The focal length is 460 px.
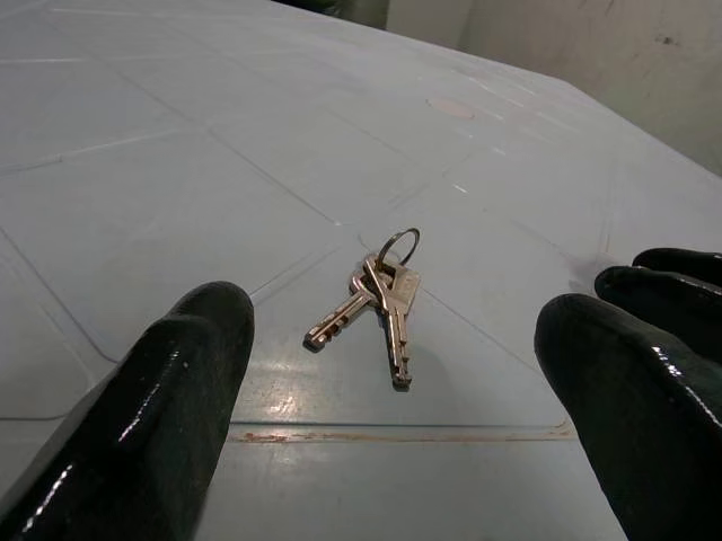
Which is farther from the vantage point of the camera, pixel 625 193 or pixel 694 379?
pixel 625 193

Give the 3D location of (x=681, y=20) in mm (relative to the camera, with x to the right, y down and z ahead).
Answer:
(602, -478, 883)

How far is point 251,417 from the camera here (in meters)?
0.120

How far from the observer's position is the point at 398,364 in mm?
147

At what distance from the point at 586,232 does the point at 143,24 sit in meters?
0.401

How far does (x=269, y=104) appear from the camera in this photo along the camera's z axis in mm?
318

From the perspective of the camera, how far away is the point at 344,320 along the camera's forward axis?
0.516 ft

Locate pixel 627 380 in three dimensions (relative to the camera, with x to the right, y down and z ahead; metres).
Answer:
(0.041, 0.018, 0.072)

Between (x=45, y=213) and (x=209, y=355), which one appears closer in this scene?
(x=209, y=355)

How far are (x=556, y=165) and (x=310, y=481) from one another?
36.2 centimetres

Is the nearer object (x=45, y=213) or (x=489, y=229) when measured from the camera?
(x=45, y=213)

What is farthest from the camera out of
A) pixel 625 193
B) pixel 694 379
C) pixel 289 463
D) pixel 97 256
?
pixel 625 193

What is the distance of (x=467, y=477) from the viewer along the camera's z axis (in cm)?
12.5

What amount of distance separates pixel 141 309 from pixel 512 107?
19.81 inches

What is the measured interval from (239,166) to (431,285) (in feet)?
0.379

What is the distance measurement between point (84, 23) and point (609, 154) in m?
0.495

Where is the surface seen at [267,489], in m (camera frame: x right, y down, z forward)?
(-0.024, 0.052, 0.106)

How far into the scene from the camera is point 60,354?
11.9 centimetres

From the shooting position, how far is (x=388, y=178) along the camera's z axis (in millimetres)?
270

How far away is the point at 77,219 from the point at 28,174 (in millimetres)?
37

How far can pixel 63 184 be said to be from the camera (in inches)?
7.03

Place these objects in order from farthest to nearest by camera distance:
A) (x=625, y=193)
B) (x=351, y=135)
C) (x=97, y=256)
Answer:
(x=625, y=193) > (x=351, y=135) > (x=97, y=256)

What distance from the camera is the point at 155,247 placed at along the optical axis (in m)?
0.163
